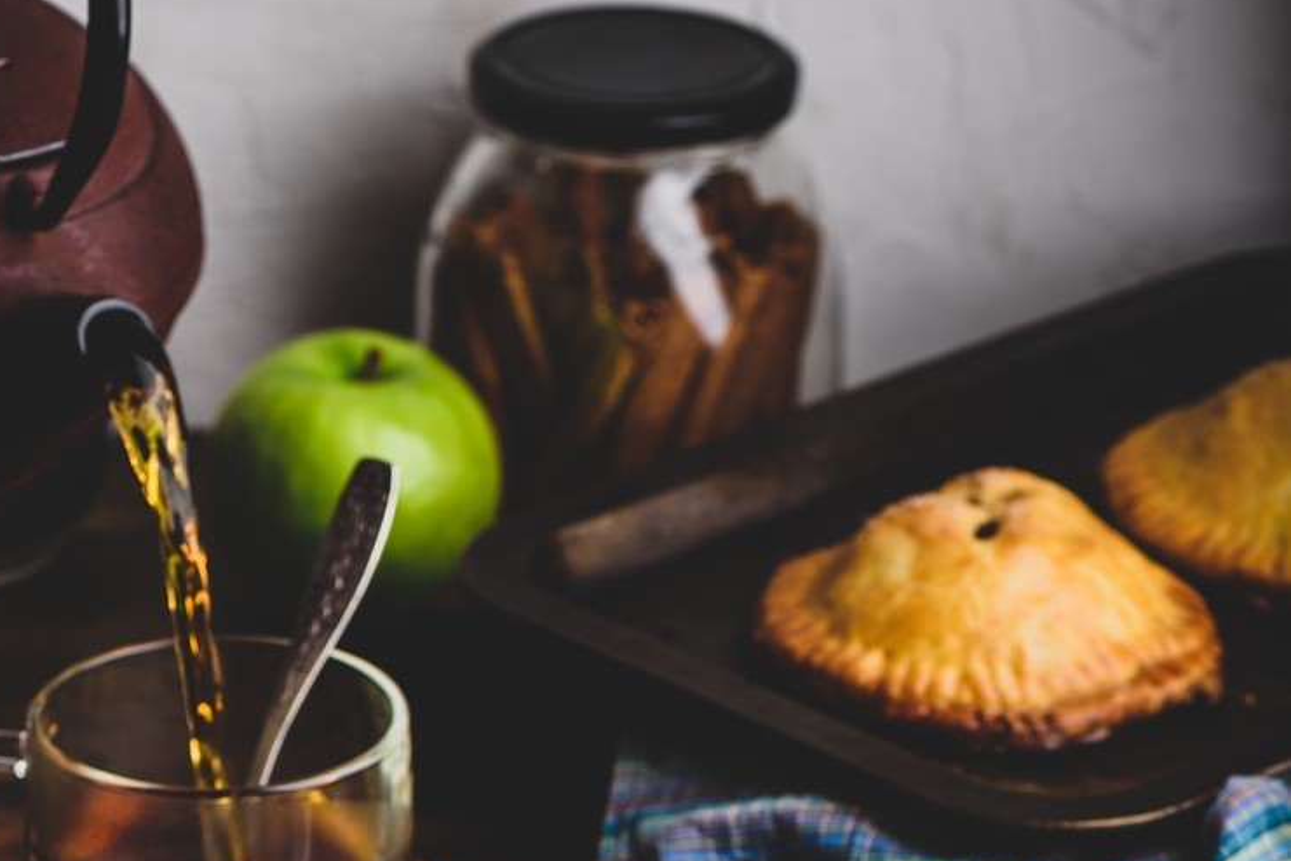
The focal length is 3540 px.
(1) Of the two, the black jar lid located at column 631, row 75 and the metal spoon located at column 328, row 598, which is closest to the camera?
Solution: the metal spoon
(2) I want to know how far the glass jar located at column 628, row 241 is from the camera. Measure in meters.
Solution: 1.046 meters
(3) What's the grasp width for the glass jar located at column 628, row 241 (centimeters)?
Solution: 11.7 centimeters
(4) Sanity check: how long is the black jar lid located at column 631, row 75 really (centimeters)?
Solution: 9.5 centimeters
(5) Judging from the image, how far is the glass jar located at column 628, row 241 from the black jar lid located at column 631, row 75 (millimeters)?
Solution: 48 millimeters
